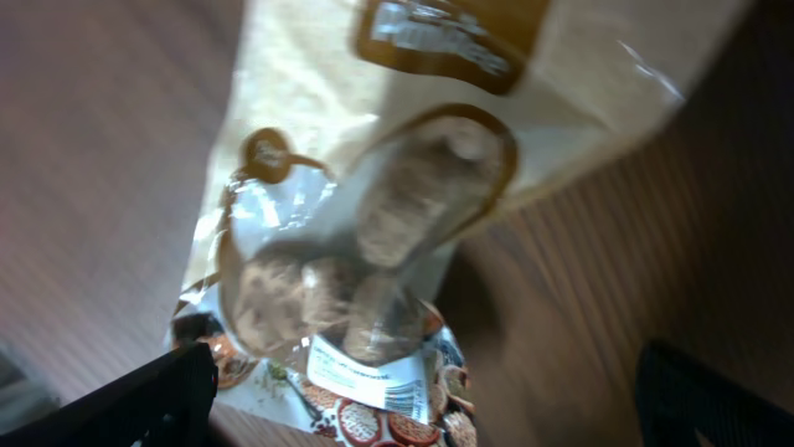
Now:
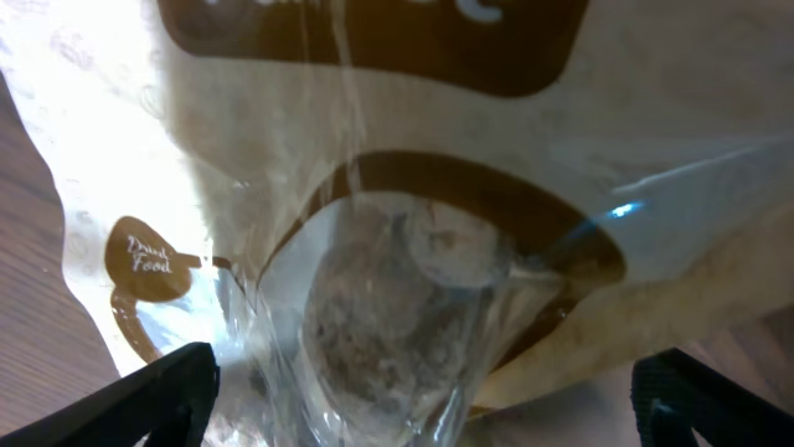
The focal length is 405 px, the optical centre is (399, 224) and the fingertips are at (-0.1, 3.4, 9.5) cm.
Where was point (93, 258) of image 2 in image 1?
[232, 147]
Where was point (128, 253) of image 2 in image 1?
[254, 151]
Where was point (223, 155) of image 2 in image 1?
[351, 105]
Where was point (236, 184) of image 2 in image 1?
[351, 119]
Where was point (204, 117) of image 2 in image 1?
[350, 86]
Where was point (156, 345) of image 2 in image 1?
[235, 216]
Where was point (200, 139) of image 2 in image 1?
[343, 95]
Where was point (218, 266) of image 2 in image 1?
[314, 166]
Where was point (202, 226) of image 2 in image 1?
[316, 141]
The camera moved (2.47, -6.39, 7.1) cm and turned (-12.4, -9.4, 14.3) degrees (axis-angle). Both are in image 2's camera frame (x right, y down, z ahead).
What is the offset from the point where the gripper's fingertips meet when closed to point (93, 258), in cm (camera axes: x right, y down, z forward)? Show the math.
Match in image 1: (232, 147)
Lens distortion: small
Corrected for the turn = (232, 147) rotated by (12.4, 9.4, -14.3) degrees = (274, 96)
Disparity in x = 274 − 93 = 181 px
Pixels from centre = 274 − 399 = -125 px
Depth = (focal length × move right − pixels from centre × move ahead) / disparity = (405 × 2.47 − (-125) × 7.1) / 181 = (1000.35 − (-887.5)) / 181 = 1887.85 / 181 = 10.4 cm
Right of the camera = (x − centre x) × depth / focal length = (93 − 399) × 10.4 / 405 = -7.9 cm
Down from the camera = (y − centre y) × depth / focal length = (258 − 224) × 10.4 / 405 = 0.9 cm
Offset = (right, down, depth) − fingertips = (-7.9, 0.9, 10.4) − (-0.1, 3.4, 9.5) = (-7.8, -2.5, 0.9) cm
Between the fingers? no
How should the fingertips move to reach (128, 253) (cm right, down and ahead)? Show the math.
Match in image 1: (254, 151)
Lens distortion: small
Corrected for the turn = (254, 151) rotated by (12.4, 9.4, -14.3) degrees = (295, 93)
Disparity in x = 295 − 128 = 167 px
Pixels from centre = 295 − 399 = -104 px
Depth = (focal length × move right − pixels from centre × move ahead) / disparity = (405 × 2.47 − (-104) × 7.1) / 167 = (1000.35 − (-738.4)) / 167 = 1738.75 / 167 = 10.4 cm
Right of the camera ≈ -7.1 cm
Down from the camera ≈ 0.8 cm
Offset = (right, down, depth) − fingertips = (-7.1, 0.8, 10.4) − (-0.1, 3.4, 9.5) = (-7.0, -2.6, 0.9) cm
Between the fingers? no
